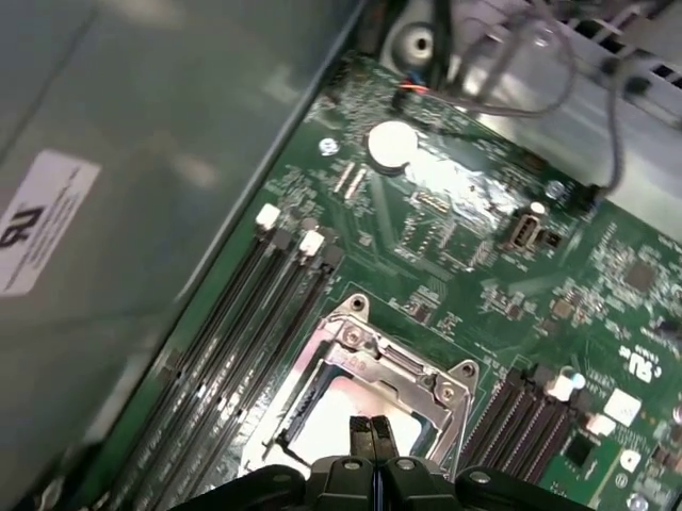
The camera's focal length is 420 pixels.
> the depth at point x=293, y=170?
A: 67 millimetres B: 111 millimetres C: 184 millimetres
C
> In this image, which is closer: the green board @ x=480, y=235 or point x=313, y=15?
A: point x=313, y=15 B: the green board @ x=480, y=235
A
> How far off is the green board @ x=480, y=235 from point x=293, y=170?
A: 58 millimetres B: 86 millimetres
B
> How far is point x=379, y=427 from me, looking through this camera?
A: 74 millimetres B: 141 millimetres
B
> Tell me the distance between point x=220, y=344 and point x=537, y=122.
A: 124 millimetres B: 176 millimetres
B
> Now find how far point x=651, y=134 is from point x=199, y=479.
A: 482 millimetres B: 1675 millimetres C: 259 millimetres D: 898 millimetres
C
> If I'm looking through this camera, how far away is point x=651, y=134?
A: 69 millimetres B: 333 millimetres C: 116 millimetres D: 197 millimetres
D
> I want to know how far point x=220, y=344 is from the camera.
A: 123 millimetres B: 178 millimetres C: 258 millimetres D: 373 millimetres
B
